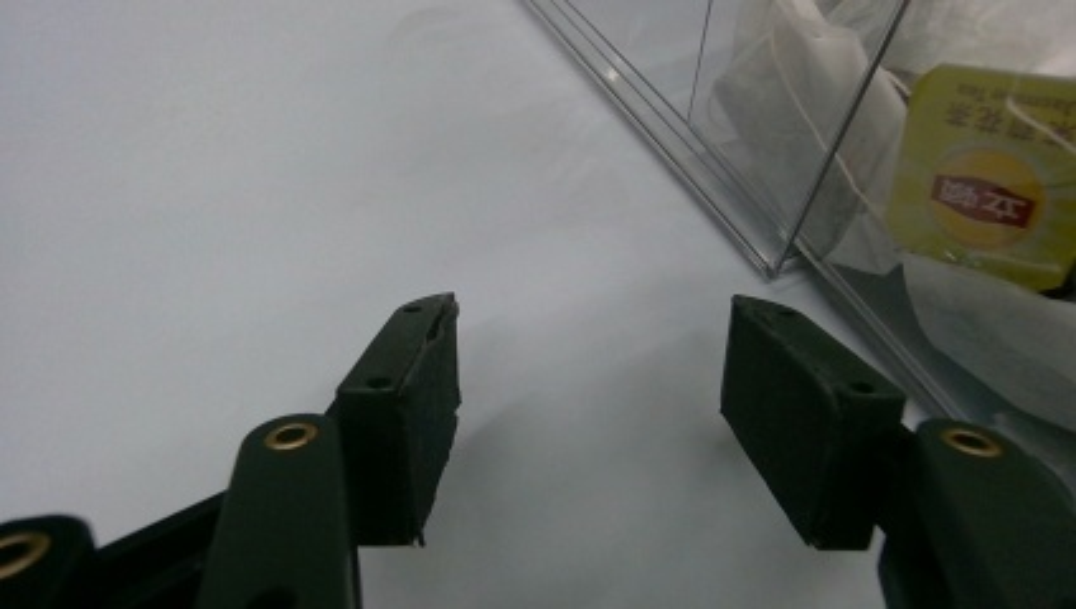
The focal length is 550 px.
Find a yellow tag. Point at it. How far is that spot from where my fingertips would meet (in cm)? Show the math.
Where the fingertips would meet: pixel (585, 341), depth ≈ 11.4 cm
Yellow tag: pixel (980, 214), depth ≈ 8.6 cm
Ahead = object depth − fingertip depth = 8.6 − 11.4 = -2.8 cm
Right of the fingertips ≈ 6.0 cm
Down from the fingertips ≈ -2.2 cm
Straight-line distance = √(ahead² + right² + down²) = √((-2.8)² + 6.0² + (-2.2)²) = 7.0 cm
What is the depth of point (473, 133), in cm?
17.0
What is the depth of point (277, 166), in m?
0.167
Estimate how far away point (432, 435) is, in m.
0.078
